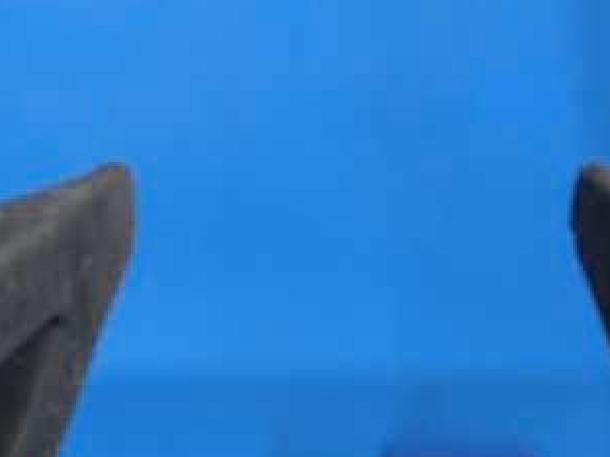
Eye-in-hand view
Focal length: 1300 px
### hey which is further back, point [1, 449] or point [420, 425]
point [420, 425]

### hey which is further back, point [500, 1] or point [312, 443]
point [500, 1]

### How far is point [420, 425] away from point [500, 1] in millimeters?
148

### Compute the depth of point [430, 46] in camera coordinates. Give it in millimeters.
424

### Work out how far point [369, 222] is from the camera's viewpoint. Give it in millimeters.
398

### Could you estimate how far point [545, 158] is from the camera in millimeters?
407

